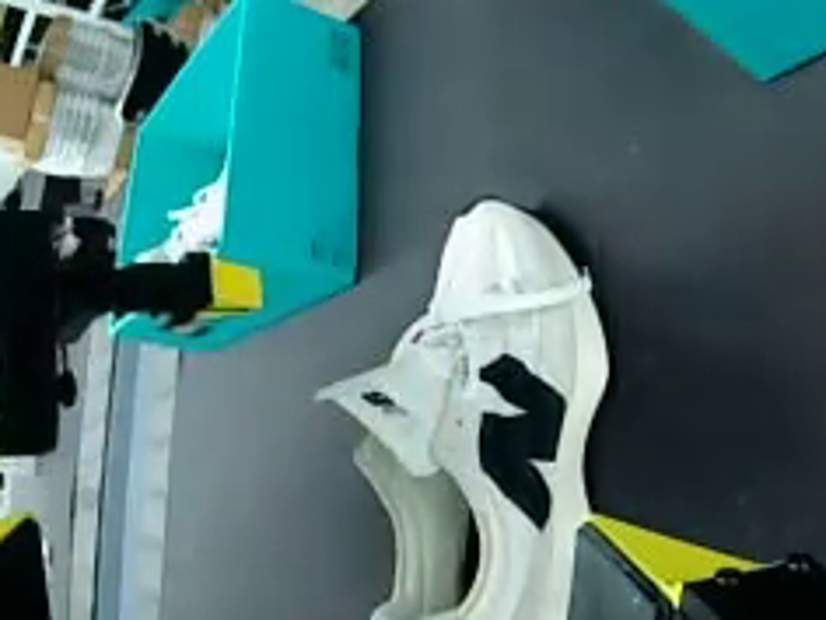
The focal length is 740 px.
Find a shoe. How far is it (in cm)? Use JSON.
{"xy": [474, 436], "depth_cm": 37.8}
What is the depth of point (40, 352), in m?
0.308
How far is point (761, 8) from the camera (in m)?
0.290
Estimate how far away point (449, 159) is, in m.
0.595
